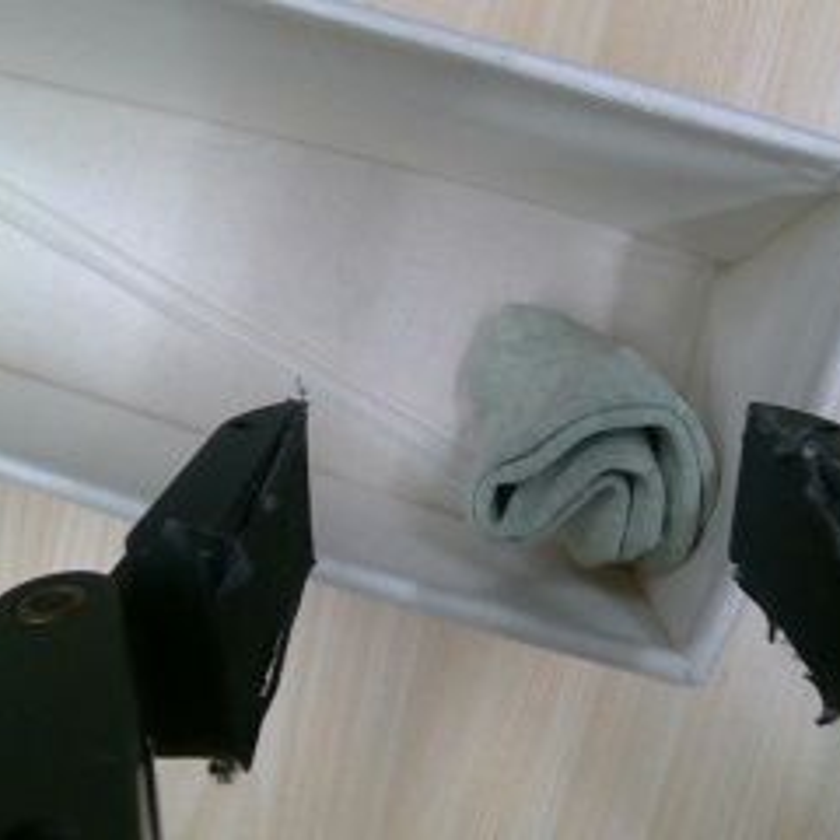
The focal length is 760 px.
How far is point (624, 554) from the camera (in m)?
0.16
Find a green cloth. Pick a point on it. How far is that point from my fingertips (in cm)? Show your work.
Where the fingertips would meet: pixel (523, 470), depth ≈ 11.4 cm
Green cloth: pixel (596, 477), depth ≈ 15.3 cm
Forward = object depth - fingertip depth = 15.3 - 11.4 = 3.9 cm
Right of the fingertips ≈ 1.8 cm
Down from the fingertips ≈ 0.4 cm
Distance = √(forward² + right² + down²) = √(3.9² + 1.8² + 0.4²) = 4.3 cm
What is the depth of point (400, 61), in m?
0.15
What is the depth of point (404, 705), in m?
0.24
